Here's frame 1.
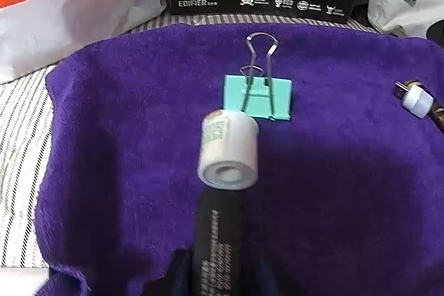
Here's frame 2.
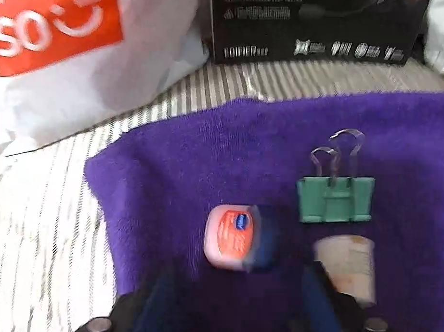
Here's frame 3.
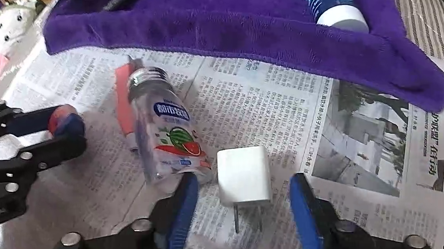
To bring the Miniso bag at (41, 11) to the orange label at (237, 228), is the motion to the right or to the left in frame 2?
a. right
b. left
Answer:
a.
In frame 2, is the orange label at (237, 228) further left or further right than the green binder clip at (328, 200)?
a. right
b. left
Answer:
b.
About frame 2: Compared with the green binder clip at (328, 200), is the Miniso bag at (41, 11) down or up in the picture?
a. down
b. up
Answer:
b.
